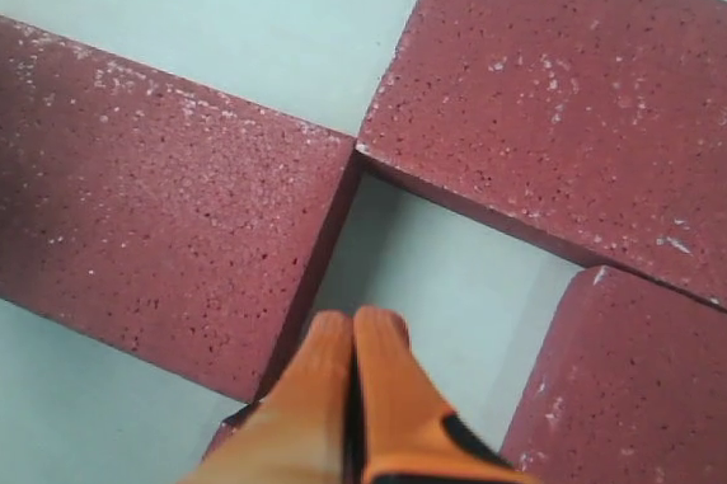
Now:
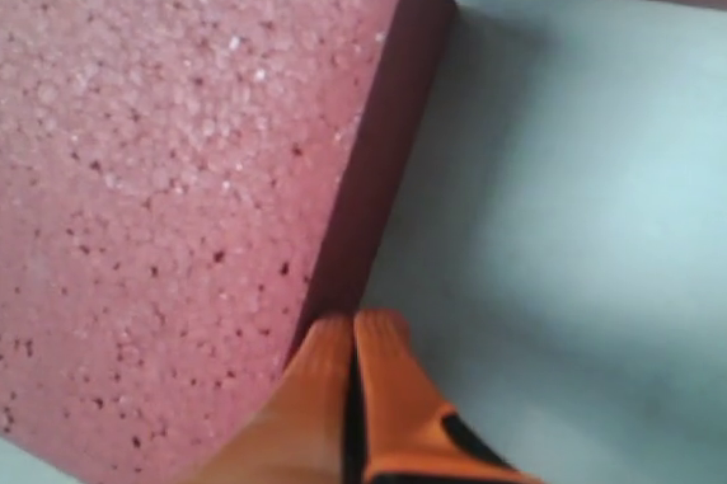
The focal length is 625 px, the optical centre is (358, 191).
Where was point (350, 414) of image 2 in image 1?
on the gripper
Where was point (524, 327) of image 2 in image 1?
hidden
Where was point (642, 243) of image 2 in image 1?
[419, 318]
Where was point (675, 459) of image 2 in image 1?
hidden
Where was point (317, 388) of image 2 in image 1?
on the gripper
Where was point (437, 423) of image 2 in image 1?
on the gripper
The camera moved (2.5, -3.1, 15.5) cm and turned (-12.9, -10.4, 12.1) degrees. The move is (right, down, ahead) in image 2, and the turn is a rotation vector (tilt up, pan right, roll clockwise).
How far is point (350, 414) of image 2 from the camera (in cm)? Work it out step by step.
Match in image 1: it moves with the camera, so can't triangulate
Estimated depth ≈ 9.7 cm
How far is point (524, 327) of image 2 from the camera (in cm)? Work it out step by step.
Match in image 1: hidden, so can't triangulate
Estimated depth ≈ 15.0 cm
